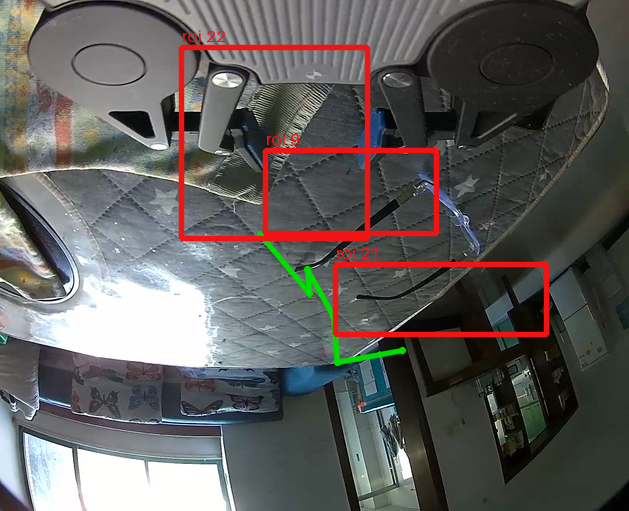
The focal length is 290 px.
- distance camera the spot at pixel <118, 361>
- 1.31m.
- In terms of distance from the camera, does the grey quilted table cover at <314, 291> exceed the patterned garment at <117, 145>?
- Yes.
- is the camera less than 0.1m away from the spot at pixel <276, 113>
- No.
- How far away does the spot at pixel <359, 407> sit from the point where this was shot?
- 3.17m.
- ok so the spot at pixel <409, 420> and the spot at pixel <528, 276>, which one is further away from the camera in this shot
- The spot at pixel <528, 276>.
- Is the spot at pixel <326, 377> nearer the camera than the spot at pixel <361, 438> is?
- Yes.
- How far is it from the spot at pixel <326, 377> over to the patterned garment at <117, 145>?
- 1.46m.
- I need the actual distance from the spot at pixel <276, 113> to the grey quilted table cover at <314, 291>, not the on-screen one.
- 0.22m.
